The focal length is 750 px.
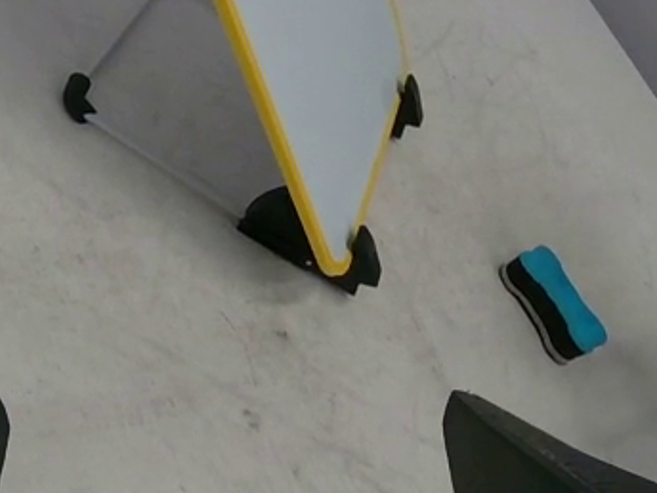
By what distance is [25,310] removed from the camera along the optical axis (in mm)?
283

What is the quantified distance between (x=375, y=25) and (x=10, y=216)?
0.789 feet

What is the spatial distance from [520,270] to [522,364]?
60mm

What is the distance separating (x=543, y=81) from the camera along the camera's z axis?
2.292 ft

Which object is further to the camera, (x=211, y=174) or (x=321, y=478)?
(x=211, y=174)

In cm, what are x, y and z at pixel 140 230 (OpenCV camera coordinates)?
(-8.6, -0.8, 33.8)

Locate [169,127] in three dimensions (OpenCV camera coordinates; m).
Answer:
(-0.082, -0.061, 0.384)

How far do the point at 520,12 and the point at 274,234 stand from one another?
48.0cm

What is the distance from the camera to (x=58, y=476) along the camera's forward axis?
0.834 ft

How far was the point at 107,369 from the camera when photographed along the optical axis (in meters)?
0.290

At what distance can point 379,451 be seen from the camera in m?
0.351

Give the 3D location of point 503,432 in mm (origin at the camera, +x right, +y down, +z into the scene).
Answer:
(28, 30, 122)

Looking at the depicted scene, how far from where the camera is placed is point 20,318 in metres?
0.279

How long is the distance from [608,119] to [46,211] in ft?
1.883

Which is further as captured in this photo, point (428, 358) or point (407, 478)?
point (428, 358)

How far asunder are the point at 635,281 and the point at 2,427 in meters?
0.543

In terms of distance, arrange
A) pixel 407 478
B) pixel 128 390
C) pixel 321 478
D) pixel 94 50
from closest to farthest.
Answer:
pixel 128 390, pixel 321 478, pixel 407 478, pixel 94 50

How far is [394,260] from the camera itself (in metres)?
0.437

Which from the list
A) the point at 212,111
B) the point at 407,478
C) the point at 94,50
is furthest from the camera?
the point at 212,111

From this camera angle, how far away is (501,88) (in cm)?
63.8

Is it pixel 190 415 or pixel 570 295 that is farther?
pixel 570 295

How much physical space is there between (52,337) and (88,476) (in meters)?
0.058

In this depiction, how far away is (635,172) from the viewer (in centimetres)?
70.7
